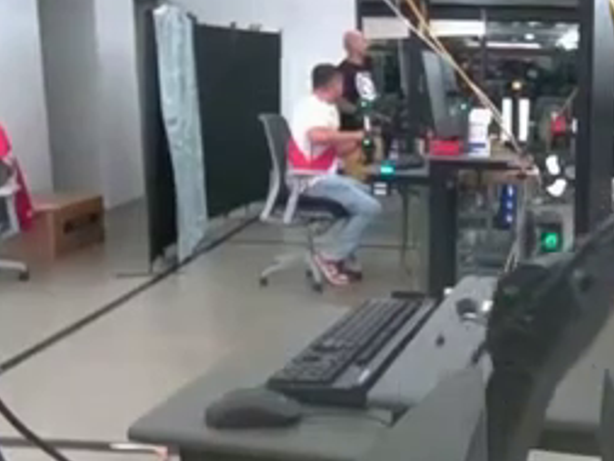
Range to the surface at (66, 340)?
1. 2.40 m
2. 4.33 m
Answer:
2
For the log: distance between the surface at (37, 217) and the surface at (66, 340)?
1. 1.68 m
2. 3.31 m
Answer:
1
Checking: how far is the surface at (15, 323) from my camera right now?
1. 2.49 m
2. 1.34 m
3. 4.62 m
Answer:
3
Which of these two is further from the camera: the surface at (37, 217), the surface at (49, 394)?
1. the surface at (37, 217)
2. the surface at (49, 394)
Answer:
1
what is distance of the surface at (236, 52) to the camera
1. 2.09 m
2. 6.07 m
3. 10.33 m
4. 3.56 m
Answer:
2
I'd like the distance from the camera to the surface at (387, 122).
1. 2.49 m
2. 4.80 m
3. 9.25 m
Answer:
2
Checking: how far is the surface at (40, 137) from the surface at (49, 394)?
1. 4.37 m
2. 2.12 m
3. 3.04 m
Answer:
3
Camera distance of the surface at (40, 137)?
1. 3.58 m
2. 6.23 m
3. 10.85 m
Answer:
2
